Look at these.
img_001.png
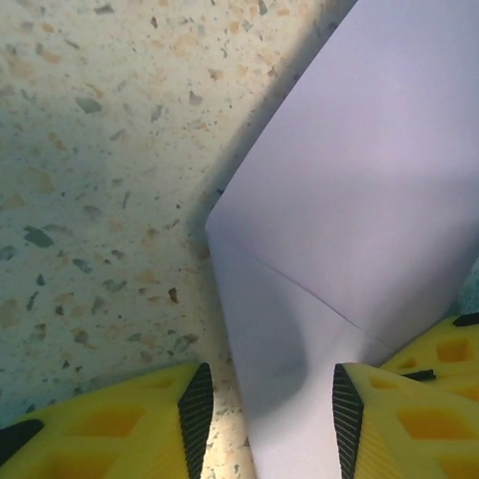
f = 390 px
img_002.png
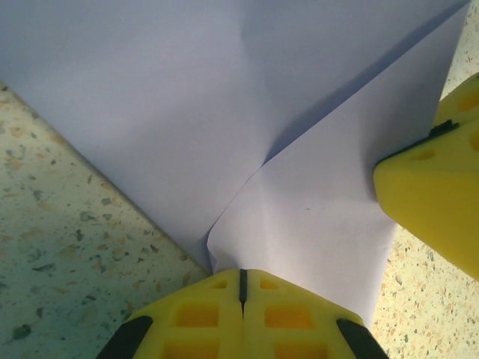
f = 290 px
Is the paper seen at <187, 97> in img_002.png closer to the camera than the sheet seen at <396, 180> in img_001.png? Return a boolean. true
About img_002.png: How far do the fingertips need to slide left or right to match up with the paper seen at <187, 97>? left: 17 millimeters
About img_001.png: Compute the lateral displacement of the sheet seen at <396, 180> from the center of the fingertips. right: 37 millimeters
